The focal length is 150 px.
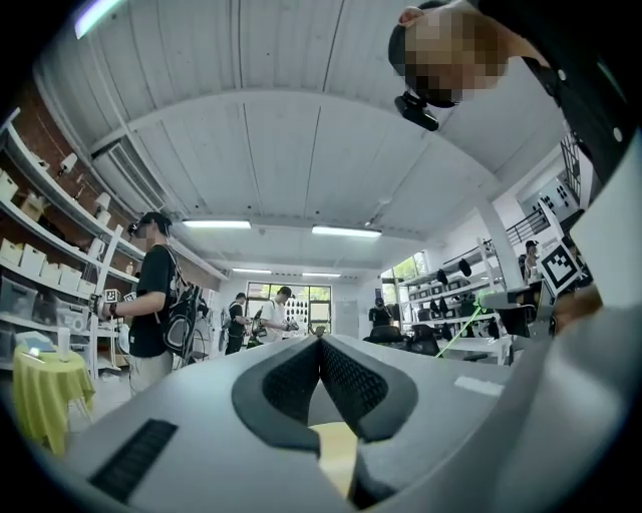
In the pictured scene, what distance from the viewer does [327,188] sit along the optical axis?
2.135m

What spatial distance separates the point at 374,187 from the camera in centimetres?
208.5

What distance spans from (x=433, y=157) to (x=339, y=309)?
5685mm

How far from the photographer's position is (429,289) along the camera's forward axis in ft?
8.404

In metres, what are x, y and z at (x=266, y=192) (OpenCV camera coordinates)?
(-0.862, -0.987, 2.167)

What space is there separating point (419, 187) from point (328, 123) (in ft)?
5.408

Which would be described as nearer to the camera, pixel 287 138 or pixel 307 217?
pixel 287 138

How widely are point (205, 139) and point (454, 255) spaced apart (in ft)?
31.098

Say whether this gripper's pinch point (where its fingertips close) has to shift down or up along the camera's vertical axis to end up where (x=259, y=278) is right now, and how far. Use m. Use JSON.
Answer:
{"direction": "down", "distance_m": 0.836}

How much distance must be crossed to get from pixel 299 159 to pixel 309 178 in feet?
1.060

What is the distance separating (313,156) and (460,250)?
8.004m

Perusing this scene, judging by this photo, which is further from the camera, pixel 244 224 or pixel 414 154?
pixel 244 224

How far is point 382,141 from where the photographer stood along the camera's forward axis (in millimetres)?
1411

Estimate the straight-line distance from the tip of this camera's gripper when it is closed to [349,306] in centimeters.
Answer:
638.4

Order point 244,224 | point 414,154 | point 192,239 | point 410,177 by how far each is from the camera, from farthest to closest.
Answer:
point 192,239, point 244,224, point 410,177, point 414,154

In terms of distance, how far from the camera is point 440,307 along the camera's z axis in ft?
6.685

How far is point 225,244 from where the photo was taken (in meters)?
3.719

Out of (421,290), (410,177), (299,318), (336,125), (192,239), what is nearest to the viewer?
(336,125)

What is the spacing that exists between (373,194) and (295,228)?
4.853 feet

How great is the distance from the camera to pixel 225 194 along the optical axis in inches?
83.53

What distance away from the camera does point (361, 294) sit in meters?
6.196

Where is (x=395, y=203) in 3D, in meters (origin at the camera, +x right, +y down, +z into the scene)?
(1.266, -0.905, 2.376)

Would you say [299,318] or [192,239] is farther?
[299,318]

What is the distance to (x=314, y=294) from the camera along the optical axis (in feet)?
20.462

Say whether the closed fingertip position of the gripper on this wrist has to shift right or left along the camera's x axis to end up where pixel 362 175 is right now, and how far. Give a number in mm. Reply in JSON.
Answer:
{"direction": "right", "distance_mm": 547}

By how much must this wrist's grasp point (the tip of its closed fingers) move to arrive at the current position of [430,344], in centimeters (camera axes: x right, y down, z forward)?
(118.8, 91.6, 120.5)

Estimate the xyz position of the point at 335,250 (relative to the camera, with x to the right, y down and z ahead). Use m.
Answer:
(0.371, -0.147, 4.130)
